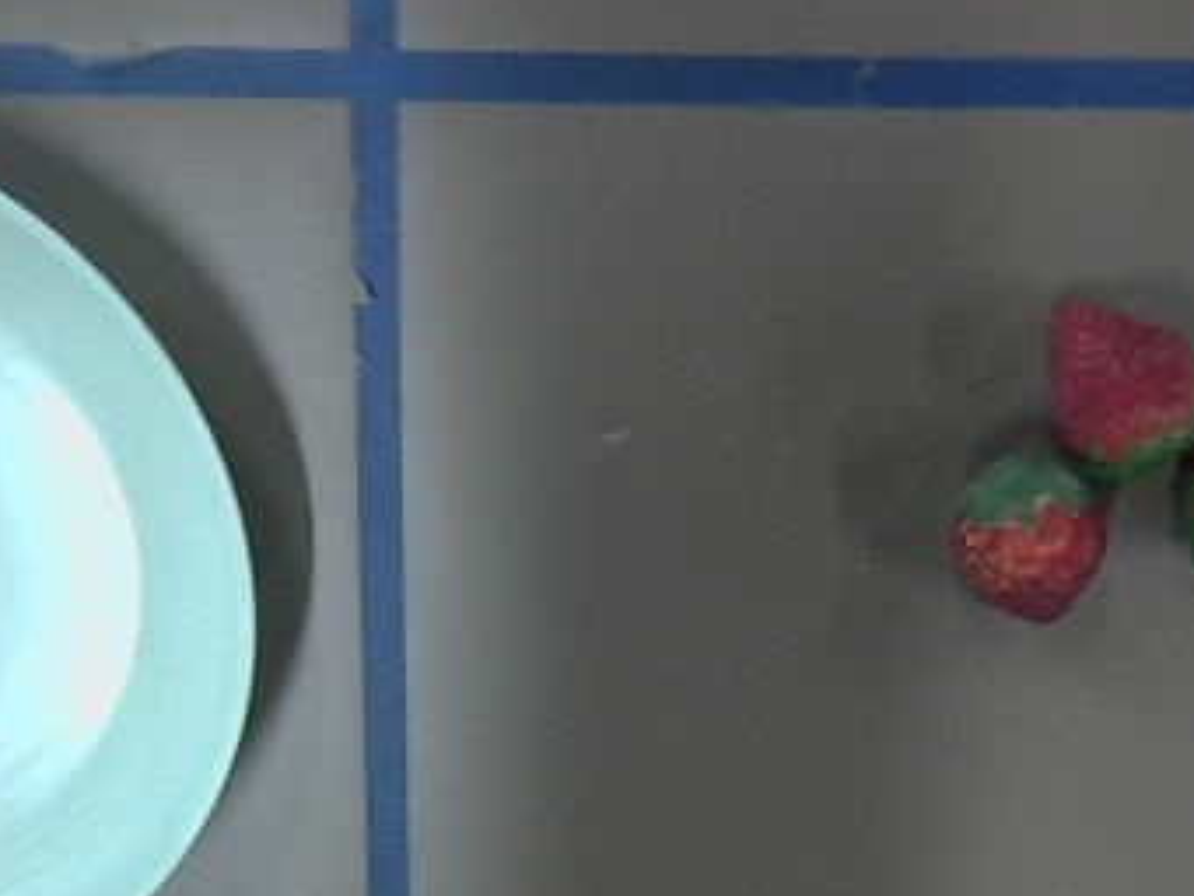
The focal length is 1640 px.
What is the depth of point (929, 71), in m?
0.332
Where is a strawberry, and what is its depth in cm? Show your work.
Position in the image: (1132, 411)
Edges: (1129, 316), (1129, 477)
Size in pixels = 477 - 316 = 161 px
Physical size ≈ 3.3 cm
Depth = focal length * physical size / size in pixels = 1640 * 3.3 / 161 = 33.6 cm
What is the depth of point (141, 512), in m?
0.348
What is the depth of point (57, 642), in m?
0.361
